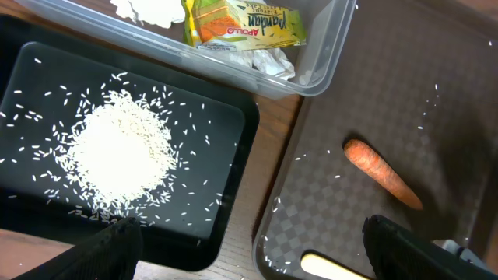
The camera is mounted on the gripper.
If you kept only the pixel columns with index below width / 2, would the carrot still be visible?
Answer:
No.
If the gripper was sweeping rightward in the camera view to line up with the carrot and stopped now, which describes its error, overshot or stopped short?
Answer:
Stopped short.
